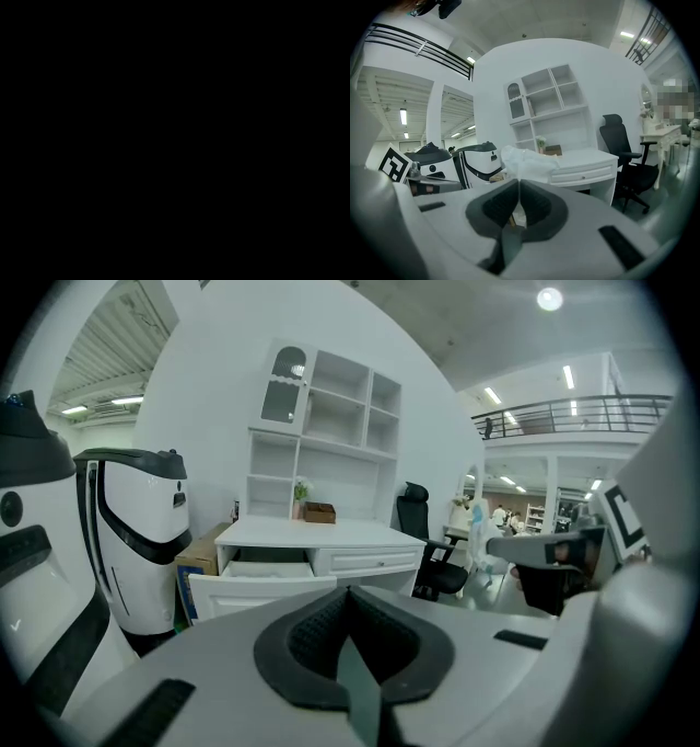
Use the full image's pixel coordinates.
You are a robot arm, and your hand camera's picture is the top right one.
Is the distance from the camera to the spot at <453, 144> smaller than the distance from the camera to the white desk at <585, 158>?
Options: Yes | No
No
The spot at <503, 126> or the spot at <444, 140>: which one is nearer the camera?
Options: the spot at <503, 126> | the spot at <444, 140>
the spot at <503, 126>
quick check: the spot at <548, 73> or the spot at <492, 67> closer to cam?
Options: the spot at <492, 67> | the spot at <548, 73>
the spot at <548, 73>
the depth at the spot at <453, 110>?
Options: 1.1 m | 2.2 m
2.2 m
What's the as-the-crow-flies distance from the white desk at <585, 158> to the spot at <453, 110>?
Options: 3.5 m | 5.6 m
3.5 m
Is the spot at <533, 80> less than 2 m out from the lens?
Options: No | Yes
Yes
